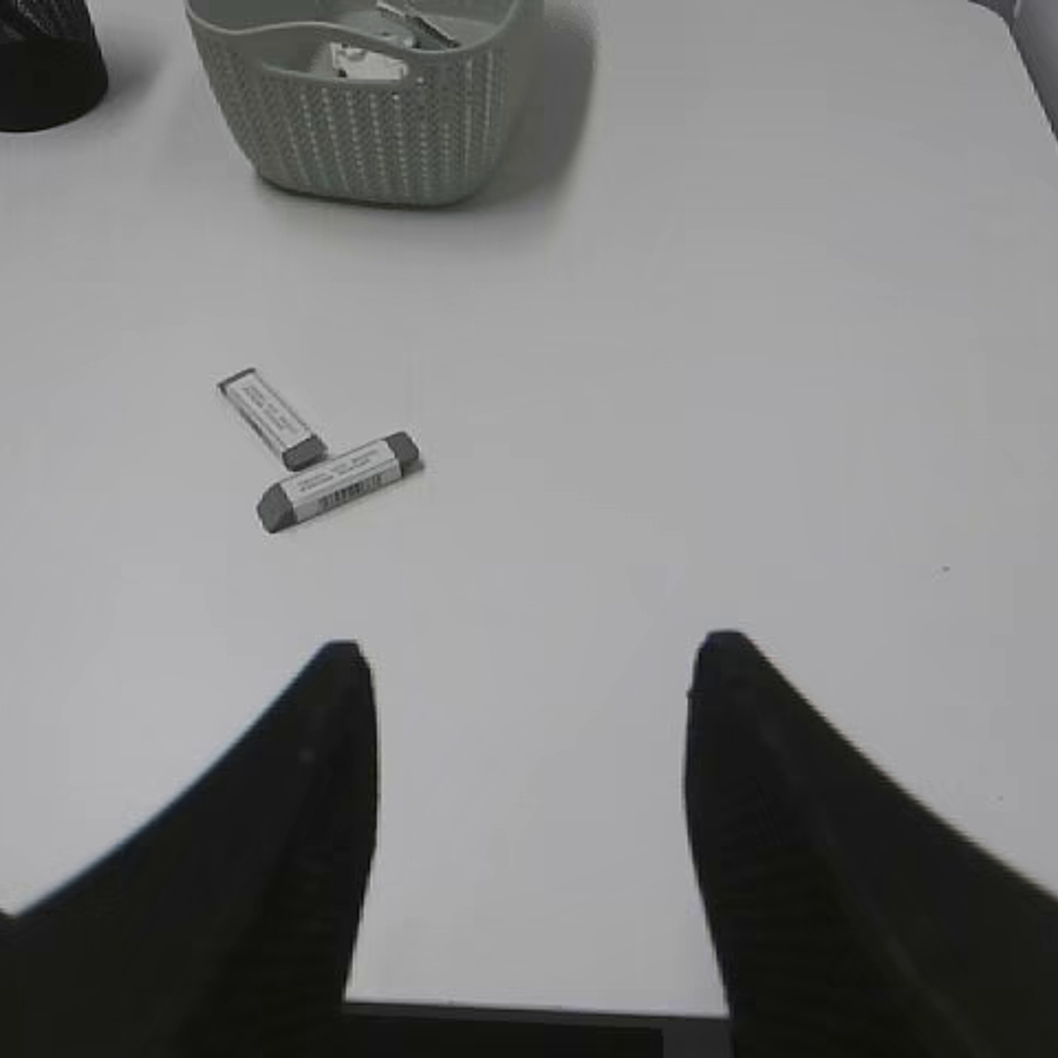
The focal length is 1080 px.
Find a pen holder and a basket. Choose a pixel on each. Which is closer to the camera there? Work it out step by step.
Pen holder: pixel (23, 60), depth ≈ 53.5 cm
Basket: pixel (419, 137), depth ≈ 48.7 cm
Depths: 48.7 < 53.5
Closer to the camera: basket
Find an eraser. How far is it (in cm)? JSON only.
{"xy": [276, 424], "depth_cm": 43.0}
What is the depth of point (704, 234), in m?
0.525
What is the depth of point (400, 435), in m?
0.429
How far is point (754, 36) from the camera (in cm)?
63.5
